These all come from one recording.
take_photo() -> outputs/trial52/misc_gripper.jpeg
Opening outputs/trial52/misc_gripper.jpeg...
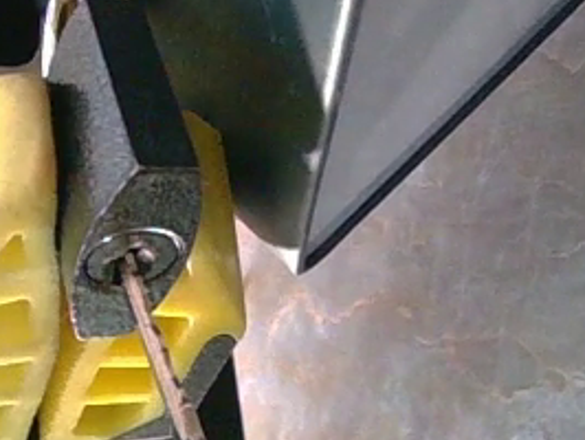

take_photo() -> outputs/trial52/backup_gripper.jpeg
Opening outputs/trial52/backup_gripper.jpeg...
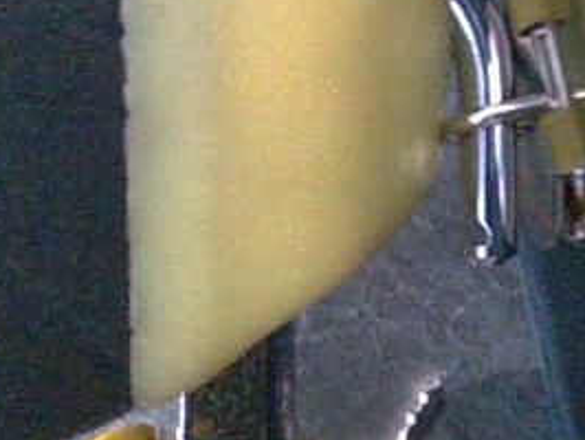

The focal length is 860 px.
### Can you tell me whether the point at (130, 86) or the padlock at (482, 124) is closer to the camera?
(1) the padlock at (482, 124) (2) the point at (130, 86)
(2) the point at (130, 86)

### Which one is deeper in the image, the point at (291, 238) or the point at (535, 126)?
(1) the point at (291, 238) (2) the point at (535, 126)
(2) the point at (535, 126)

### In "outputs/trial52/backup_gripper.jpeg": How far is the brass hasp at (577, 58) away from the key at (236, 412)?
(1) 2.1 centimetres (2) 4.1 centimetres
(2) 4.1 centimetres

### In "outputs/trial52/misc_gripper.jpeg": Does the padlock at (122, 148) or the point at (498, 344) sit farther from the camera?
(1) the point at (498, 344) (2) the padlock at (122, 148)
(1) the point at (498, 344)

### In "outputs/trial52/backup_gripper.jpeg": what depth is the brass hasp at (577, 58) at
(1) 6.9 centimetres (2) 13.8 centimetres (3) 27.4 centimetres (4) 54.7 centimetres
(1) 6.9 centimetres

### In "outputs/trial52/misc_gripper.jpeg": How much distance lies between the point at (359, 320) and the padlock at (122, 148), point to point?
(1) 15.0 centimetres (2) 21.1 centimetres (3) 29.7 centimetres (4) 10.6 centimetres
(3) 29.7 centimetres

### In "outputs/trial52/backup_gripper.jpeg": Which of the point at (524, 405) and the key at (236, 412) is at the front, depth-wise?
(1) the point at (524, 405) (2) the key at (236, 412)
(2) the key at (236, 412)

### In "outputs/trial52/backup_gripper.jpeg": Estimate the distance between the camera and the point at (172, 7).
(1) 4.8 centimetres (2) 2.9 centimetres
(1) 4.8 centimetres

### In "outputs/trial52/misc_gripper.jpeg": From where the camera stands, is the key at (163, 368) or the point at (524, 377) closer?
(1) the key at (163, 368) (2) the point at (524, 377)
(1) the key at (163, 368)

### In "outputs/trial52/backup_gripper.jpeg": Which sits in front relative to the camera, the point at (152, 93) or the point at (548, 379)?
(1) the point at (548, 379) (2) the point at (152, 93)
(2) the point at (152, 93)

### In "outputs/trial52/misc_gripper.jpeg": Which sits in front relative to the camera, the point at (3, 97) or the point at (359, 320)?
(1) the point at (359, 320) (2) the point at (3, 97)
(2) the point at (3, 97)

